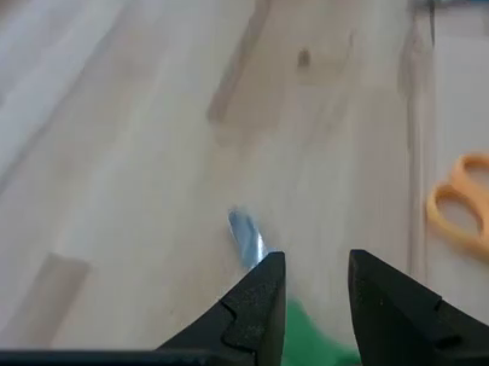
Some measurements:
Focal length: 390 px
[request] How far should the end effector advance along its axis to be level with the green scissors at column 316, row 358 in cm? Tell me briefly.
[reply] Estimated 2.3 cm.
